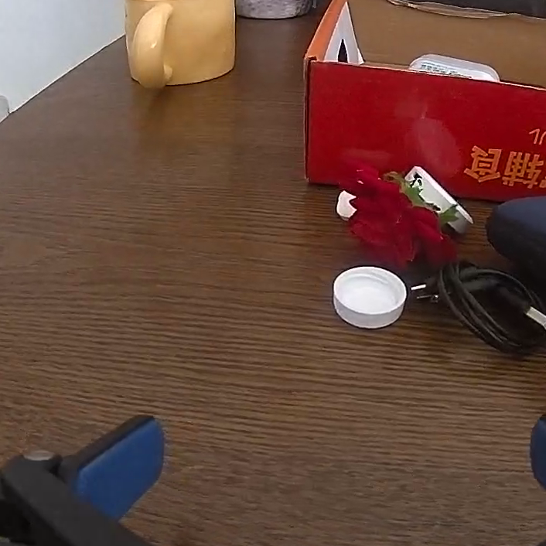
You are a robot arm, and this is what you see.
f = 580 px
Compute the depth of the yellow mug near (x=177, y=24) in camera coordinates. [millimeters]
about 412 mm
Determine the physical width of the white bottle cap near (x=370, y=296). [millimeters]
about 30 mm
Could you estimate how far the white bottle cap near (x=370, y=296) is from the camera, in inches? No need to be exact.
about 9 in
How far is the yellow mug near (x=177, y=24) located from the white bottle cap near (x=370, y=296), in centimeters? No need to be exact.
about 31 cm
